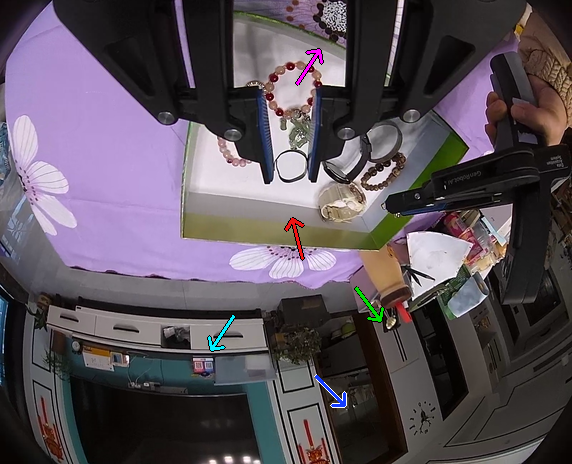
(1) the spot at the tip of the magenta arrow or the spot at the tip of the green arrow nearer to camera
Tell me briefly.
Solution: The spot at the tip of the magenta arrow, I think.
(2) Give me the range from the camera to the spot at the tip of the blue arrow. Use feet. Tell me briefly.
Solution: The spot at the tip of the blue arrow sits about 9.7 feet away.
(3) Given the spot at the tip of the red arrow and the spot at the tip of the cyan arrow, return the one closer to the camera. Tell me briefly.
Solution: I'd say the spot at the tip of the red arrow.
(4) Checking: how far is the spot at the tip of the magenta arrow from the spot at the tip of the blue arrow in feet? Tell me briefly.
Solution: Approximately 14.6 feet.
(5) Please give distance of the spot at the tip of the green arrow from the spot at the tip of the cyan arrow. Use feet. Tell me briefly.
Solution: Somewhere around 6.8 feet.
